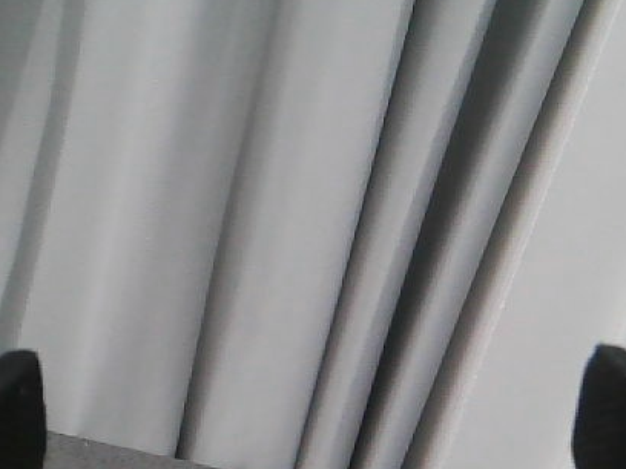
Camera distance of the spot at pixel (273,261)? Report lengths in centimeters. About 67.0 cm.
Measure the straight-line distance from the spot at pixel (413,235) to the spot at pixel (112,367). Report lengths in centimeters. It's about 29.0 cm.
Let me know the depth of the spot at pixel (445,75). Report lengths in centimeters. Around 61.5 cm.
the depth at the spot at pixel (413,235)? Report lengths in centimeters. It's about 66.3 cm away.
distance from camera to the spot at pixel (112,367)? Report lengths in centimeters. About 67.5 cm from the camera.
